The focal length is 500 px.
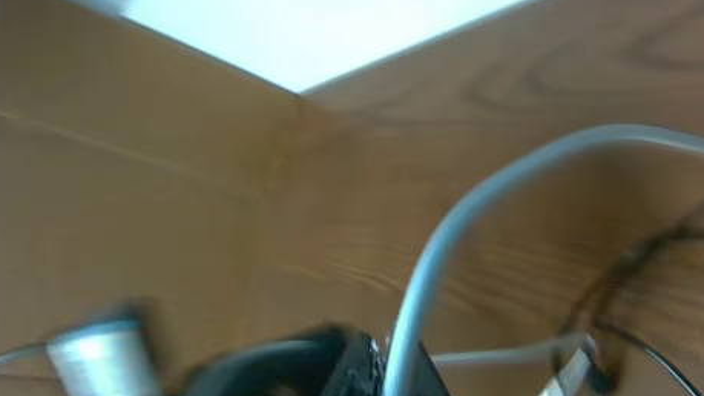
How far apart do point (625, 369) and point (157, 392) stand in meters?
0.320

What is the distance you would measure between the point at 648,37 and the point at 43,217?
2.830 ft

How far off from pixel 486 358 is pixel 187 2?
67.6 cm

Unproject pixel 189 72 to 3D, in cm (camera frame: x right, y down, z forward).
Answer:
(-30.0, -23.2, 93.3)

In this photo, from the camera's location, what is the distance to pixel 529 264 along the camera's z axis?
453mm

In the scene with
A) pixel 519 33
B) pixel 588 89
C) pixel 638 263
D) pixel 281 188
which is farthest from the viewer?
pixel 281 188

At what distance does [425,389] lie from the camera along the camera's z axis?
70mm

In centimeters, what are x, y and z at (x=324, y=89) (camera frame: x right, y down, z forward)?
(-5.0, -20.4, 94.0)

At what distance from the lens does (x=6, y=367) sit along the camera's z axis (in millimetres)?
783

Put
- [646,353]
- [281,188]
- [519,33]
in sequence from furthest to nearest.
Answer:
[281,188], [519,33], [646,353]

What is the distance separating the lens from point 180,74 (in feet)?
3.033

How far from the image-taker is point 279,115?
1.027 meters

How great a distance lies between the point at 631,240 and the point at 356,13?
0.466m

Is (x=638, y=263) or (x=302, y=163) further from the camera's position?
(x=302, y=163)

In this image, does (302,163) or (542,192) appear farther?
(302,163)

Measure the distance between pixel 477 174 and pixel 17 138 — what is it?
28.01 inches

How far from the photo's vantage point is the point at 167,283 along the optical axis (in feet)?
2.983

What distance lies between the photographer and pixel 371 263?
65.7 centimetres

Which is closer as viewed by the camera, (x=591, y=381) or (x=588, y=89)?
(x=591, y=381)

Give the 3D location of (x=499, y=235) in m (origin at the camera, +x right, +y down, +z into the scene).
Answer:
(0.148, 0.038, 0.494)

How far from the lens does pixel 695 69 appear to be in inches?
14.87

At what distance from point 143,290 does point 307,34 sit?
0.524m

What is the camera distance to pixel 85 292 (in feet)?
2.755
